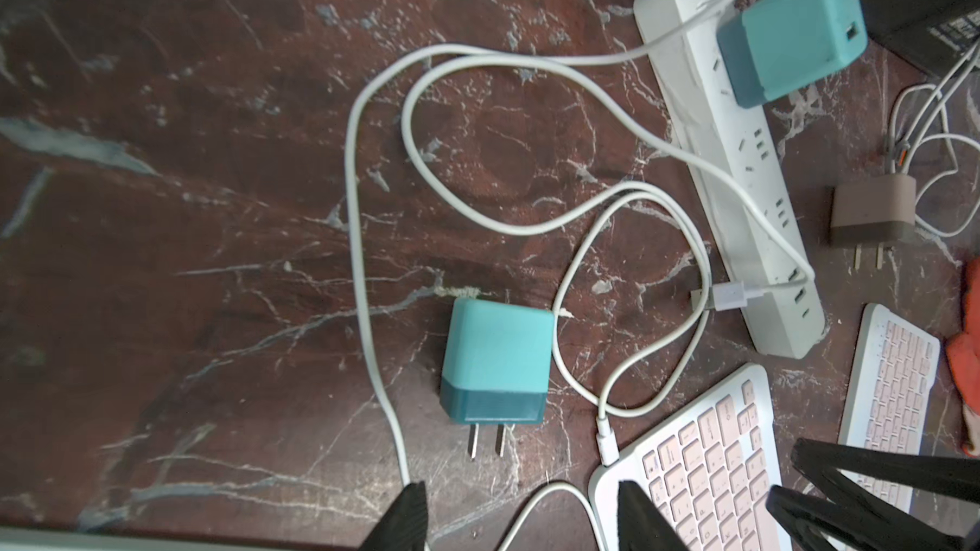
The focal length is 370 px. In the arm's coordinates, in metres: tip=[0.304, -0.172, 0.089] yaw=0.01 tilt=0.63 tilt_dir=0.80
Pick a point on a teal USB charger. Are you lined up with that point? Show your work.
Teal USB charger: at (501, 338)
Going straight down, the gripper lands at: (461, 428)
Error right in the image ≈ 0.016 m
Error up in the image ≈ 0.032 m
Image right, in the arm's axes = (cos(yaw), sin(yaw)) = (cos(0.01), sin(0.01)) = (1.000, 0.010)
Image up, in the arm's axes = (-sin(yaw), cos(yaw)) = (-0.010, 1.000)
Move = error right × image right + error up × image up = 0.016 × (1.000, 0.010) + 0.032 × (-0.010, 1.000) = (0.016, 0.032) m
Goal = tip + move = (0.304, -0.172) + (0.016, 0.032) = (0.320, -0.140) m
Distance to move = √(0.016² + 0.032²) = 0.036 m
Lined up (within 0.02 m)? 0.036 ≥ 0.02, so no
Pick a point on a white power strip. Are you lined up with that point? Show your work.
White power strip: at (721, 130)
Going straight down, the gripper lands at: (461, 428)
Error right in the image ≈ 0.141 m
Error up in the image ≈ 0.125 m
Image right, in the arm's axes = (cos(yaw), sin(yaw)) = (cos(0.01), sin(0.01)) = (1.000, 0.010)
Image up, in the arm's axes = (-sin(yaw), cos(yaw)) = (-0.010, 1.000)
Move = error right × image right + error up × image up = 0.141 × (1.000, 0.010) + 0.125 × (-0.010, 1.000) = (0.140, 0.126) m
Goal = tip + move = (0.304, -0.172) + (0.140, 0.126) = (0.444, -0.046) m
Distance to move = √(0.140² + 0.126²) = 0.188 m
Lined up (within 0.02 m)? 0.188 ≥ 0.02, so no
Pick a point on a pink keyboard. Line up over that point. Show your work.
Pink keyboard: at (703, 464)
Going straight down, the gripper lands at: (461, 428)
Error right in the image ≈ 0.162 m
Error up in the image ≈ -0.057 m
Image right, in the arm's axes = (cos(yaw), sin(yaw)) = (cos(0.01), sin(0.01)) = (1.000, 0.010)
Image up, in the arm's axes = (-sin(yaw), cos(yaw)) = (-0.010, 1.000)
Move = error right × image right + error up × image up = 0.162 × (1.000, 0.010) + (-0.057) × (-0.010, 1.000) = (0.163, -0.055) m
Goal = tip + move = (0.304, -0.172) + (0.163, -0.055) = (0.467, -0.227) m
Distance to move = √(0.163² + (-0.055)²) = 0.172 m
Already lined up (within 0.02 m)? 0.172 ≥ 0.02, so no
